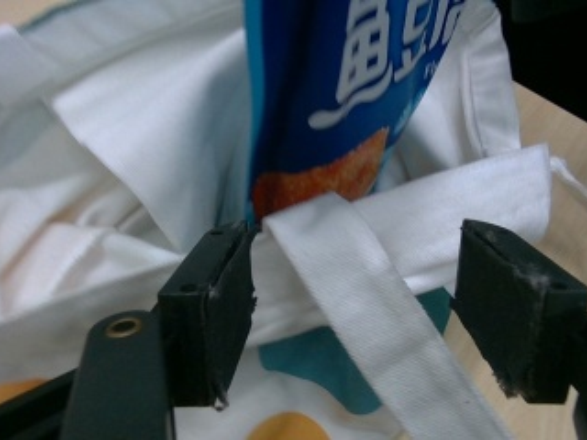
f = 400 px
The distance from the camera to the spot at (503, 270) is 7.7 cm.
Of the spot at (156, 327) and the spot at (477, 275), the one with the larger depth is the spot at (477, 275).
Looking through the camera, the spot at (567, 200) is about 33.2 cm away.
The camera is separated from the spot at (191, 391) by 7.3 cm.
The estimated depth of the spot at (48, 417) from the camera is 6.9 cm.
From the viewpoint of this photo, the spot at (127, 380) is 5.7 cm away.
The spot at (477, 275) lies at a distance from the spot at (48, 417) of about 8.7 cm.
